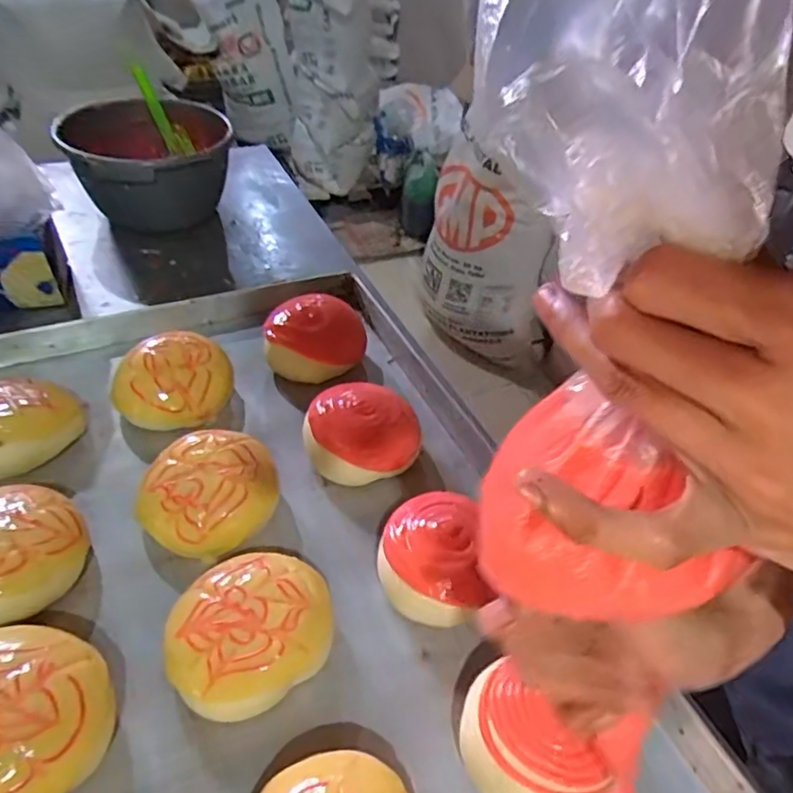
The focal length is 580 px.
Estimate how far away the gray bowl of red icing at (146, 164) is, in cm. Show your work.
Endpoints: (107, 100), (194, 226)
Physical span ≈ 19.1 cm
Span in the image = √((194 - 107)² + (226 - 100)²) = 153 px
Distance from the camera = focal length × physical span / span in the image = 580 × 19.1 / 153 = 72.4 cm
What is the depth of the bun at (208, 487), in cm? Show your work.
Endpoints: (136, 494), (280, 494)
Physical span ≈ 10.8 cm
Span in the image = 280 - 136 = 144 px
Distance from the camera = focal length × physical span / span in the image = 580 × 10.8 / 144 = 43.5 cm
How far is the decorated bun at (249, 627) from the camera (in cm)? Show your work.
Endpoints: (163, 640), (333, 639)
Physical span ≈ 10.6 cm
Span in the image = √((333 - 163)² + (640 - 639)²) = 170 px
Distance from the camera = focal length × physical span / span in the image = 580 × 10.6 / 170 = 36.2 cm
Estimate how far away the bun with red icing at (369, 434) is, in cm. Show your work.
Endpoints: (302, 432), (421, 432)
Physical span ≈ 9.9 cm
Span in the image = 421 - 302 = 119 px
Distance from the camera = focal length × physical span / span in the image = 580 × 9.9 / 119 = 48.3 cm
